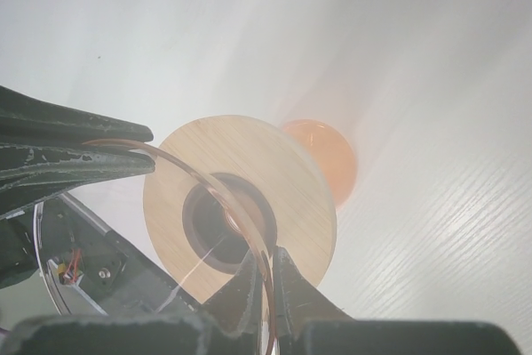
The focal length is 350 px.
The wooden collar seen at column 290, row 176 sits 7 in from the camera.
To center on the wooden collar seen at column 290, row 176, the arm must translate right.
